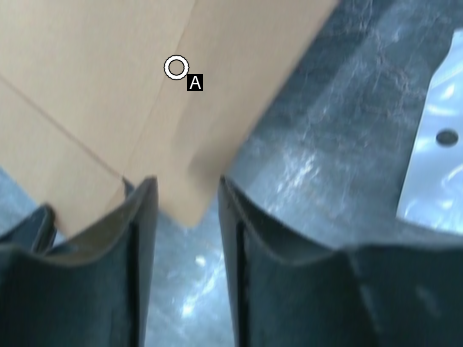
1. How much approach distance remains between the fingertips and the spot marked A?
In the gripper's forward direction, the gap from the tips to the spot marked A measures 0.069 metres.
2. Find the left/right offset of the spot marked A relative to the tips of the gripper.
Taken left-right from the claw, the spot marked A is located 0.006 metres left.
